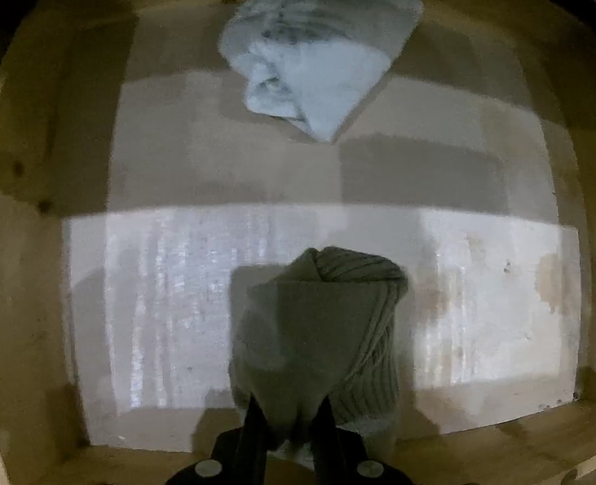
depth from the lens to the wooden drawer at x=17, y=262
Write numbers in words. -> ten centimetres
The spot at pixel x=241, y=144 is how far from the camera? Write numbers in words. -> sixteen centimetres
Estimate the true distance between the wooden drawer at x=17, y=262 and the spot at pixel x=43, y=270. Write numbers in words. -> two centimetres
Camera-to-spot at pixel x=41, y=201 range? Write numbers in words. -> twelve centimetres
